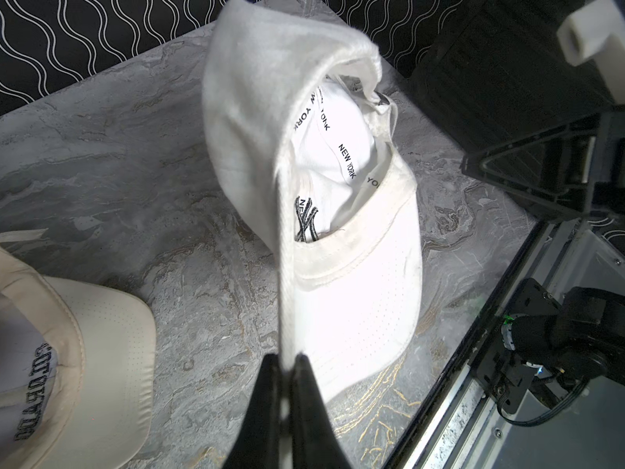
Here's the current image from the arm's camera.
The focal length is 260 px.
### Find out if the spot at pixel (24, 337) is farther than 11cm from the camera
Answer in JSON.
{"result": true}

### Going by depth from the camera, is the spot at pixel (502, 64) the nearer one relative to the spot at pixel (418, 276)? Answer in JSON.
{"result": false}

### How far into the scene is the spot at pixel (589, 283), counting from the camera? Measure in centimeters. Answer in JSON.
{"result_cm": 51.4}

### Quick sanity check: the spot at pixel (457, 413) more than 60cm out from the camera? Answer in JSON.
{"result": false}

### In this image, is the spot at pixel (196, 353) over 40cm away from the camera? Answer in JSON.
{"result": false}

